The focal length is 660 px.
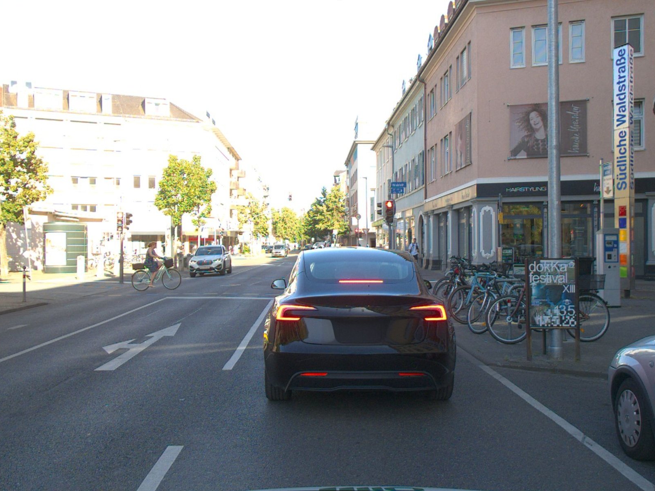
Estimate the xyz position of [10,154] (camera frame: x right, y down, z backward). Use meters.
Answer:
(-15.82, -4.33, -33.19)

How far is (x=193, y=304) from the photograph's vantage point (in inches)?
667

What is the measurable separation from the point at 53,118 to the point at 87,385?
77.9m

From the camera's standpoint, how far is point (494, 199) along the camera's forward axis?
2703cm

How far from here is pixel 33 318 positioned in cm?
1491

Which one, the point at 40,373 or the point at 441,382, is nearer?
the point at 441,382

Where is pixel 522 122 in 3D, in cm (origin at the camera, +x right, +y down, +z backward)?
(792, -478, -2673)

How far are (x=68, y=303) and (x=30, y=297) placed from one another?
2.55m

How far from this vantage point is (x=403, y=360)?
219 inches

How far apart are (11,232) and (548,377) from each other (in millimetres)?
39098

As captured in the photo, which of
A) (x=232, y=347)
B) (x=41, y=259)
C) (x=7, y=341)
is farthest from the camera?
(x=41, y=259)

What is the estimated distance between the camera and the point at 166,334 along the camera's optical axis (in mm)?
11278

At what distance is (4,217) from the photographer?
3360 centimetres

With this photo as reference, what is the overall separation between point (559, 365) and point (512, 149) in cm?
2012

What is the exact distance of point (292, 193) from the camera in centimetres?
6462

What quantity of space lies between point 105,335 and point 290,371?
6.65m

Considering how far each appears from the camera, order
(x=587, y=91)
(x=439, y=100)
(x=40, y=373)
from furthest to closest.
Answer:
(x=439, y=100) > (x=587, y=91) > (x=40, y=373)

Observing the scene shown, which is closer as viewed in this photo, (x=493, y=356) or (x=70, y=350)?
(x=493, y=356)

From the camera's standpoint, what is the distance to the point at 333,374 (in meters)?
5.69

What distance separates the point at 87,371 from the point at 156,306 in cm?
880

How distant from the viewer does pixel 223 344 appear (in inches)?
396

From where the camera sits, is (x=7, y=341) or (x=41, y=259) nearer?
(x=7, y=341)

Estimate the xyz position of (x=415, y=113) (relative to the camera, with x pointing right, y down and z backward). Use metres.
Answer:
(5.83, -8.32, -43.52)
